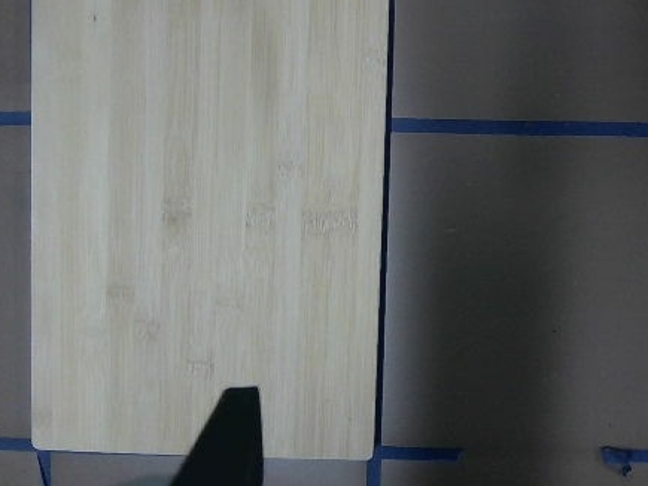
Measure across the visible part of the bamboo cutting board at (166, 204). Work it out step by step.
True span ≈ 23.8 cm
Edge pixels: (31, 201), (381, 209)
Span in pixels = √((381 − 31)² + (209 − 201)²) = 350 px
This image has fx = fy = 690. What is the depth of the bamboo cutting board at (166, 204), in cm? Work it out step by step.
Depth = focal length × true span / span in pixels = 690 × 23.8 / 350 = 46.9 cm
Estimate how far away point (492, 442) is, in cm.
50.1
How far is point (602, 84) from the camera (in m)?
0.482
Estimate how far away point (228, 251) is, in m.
0.472
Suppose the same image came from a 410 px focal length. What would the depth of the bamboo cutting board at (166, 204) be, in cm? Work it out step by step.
Depth = focal length × true span / span in pixels = 410 × 23.8 / 350 = 27.9 cm
